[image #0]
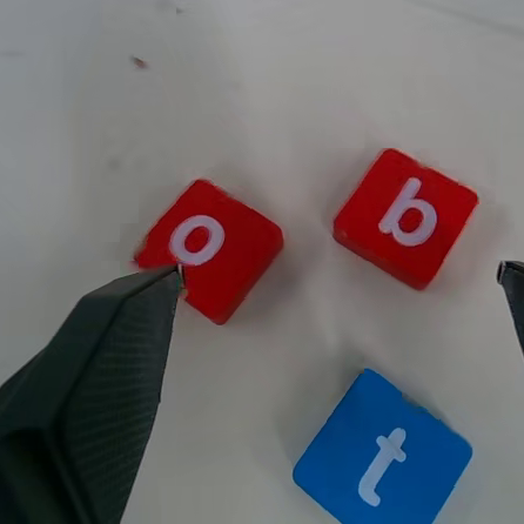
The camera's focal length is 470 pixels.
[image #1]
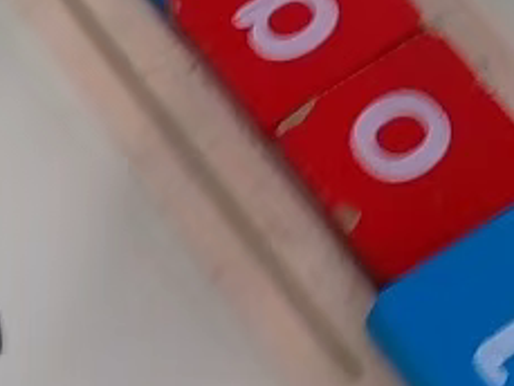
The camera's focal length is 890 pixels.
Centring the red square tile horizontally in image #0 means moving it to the left.
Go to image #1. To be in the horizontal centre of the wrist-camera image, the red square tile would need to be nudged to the left.
